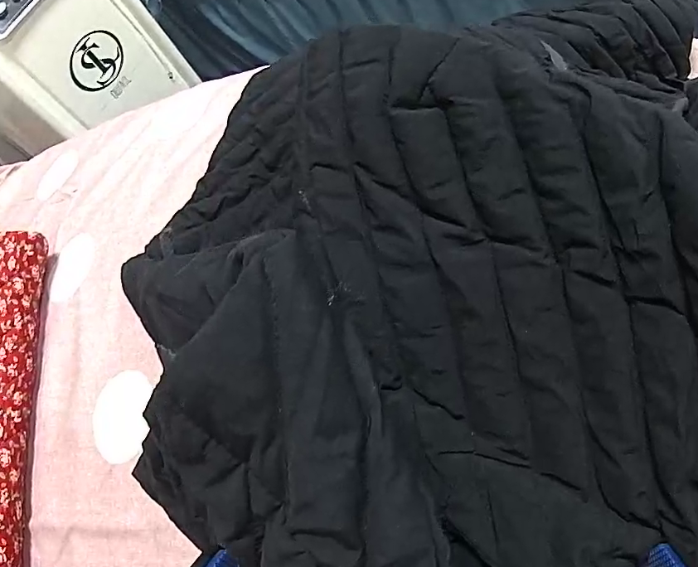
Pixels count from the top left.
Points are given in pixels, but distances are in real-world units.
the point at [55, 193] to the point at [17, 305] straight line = 8.1 inches
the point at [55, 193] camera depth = 23.3 inches
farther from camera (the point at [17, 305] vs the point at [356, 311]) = the point at [17, 305]
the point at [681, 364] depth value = 6.3 inches
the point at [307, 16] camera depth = 46.5 inches
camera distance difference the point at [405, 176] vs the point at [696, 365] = 2.5 inches
